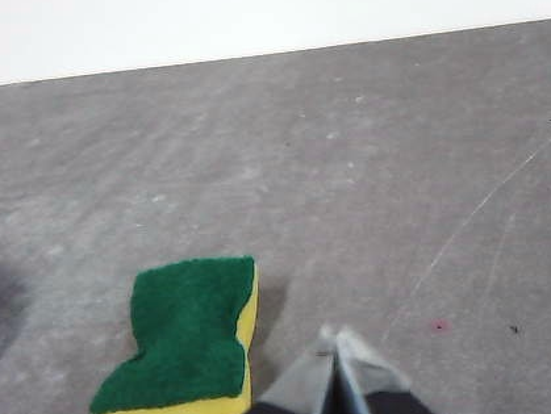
What's the distance from my viewpoint to the surface at 208,149?
1) 22.5 centimeters
2) 35.3 centimeters
3) 14.3 centimeters
4) 55.5 centimeters
4
How far into the scene is the surface at 130,242, counting from the camera?
1) 16.3 centimeters
2) 9.9 centimeters
3) 43.8 centimeters
4) 26.7 centimeters
3
If I'm looking through this camera, how far away is the surface at 376,276?
1) 34.4 centimeters
2) 20.8 centimeters
1
Which of the two, the surface at 426,355 or the surface at 226,247, is further from the camera?
1) the surface at 426,355
2) the surface at 226,247
2
The surface at 25,326 — depth?
1) 37.6 centimeters
2) 71.1 centimeters
1
Work out how far the surface at 59,271 is from the surface at 25,326.
1) 8.5 centimeters
2) 5.5 centimeters
2
What distance separates the surface at 59,271 from the camera?
1) 88.3 centimeters
2) 42.3 centimeters
2
Measure the straight-line distance from the surface at 226,247 to the surface at 426,355.
1) 53.1 centimeters
2) 94.5 centimeters
3) 29.8 centimeters
4) 16.8 centimeters
4
